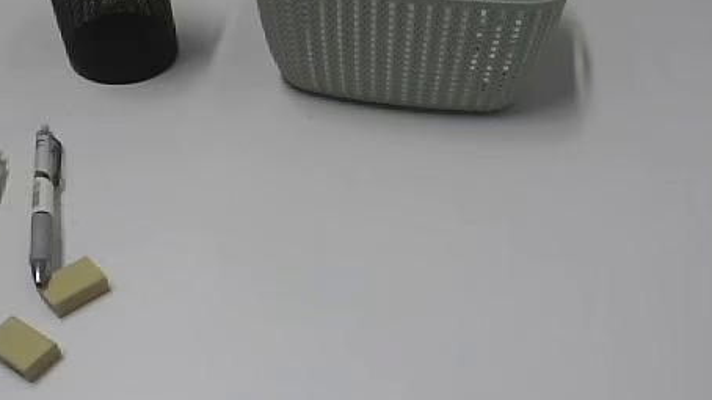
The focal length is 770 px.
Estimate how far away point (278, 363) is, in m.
0.389
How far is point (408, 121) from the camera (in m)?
0.513
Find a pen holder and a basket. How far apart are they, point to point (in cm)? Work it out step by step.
Pen holder: pixel (113, 8), depth ≈ 48.8 cm
Basket: pixel (436, 36), depth ≈ 46.6 cm
Offset in the image plane ≈ 20.3 cm
Depth offset = 48.8 - 46.6 = 2.2 cm
Distance = √(offset in the image plane² + depth offset²) = √(20.3² + 2.2²) = 20.4 cm
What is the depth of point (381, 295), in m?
0.419
